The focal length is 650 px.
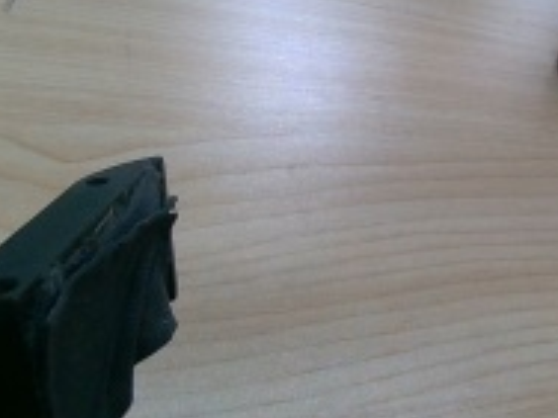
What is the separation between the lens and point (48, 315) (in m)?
0.069

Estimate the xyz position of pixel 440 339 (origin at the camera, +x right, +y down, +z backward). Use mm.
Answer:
(39, 31, -151)

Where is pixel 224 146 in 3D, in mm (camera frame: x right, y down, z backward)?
(-15, -18, -185)

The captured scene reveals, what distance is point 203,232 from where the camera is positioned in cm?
16.2

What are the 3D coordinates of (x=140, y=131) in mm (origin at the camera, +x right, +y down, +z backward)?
(-37, -21, -182)

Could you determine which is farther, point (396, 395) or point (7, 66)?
point (7, 66)

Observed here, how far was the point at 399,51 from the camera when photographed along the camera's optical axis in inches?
9.58

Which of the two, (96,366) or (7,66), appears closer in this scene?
(96,366)

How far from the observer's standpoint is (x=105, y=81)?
0.639ft

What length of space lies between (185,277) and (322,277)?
3.2cm

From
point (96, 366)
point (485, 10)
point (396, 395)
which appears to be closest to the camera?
point (96, 366)

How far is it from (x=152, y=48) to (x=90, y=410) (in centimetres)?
15.3

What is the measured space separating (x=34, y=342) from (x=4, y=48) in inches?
5.93

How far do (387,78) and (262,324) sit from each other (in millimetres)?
117

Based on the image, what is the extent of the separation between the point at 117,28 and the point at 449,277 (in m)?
0.132

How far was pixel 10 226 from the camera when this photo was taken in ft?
0.500

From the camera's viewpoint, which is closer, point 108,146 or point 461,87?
point 108,146

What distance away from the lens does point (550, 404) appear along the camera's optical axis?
0.471 ft

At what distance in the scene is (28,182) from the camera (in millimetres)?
162

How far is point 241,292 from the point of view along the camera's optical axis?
5.94 inches

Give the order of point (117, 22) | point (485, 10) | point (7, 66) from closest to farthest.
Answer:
point (7, 66)
point (117, 22)
point (485, 10)

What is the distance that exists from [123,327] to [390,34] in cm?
19.8

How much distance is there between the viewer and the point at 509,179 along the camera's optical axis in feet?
0.657
